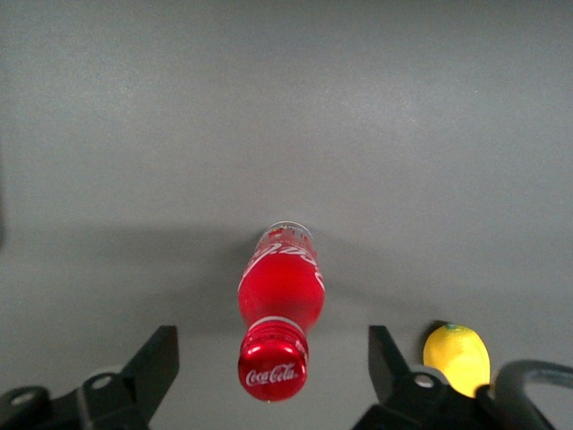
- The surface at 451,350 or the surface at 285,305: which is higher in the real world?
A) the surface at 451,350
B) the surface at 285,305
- B
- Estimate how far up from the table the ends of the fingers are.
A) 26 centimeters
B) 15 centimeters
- B
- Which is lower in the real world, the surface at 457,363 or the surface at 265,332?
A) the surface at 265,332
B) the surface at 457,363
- B
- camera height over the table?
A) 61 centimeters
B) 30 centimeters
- B
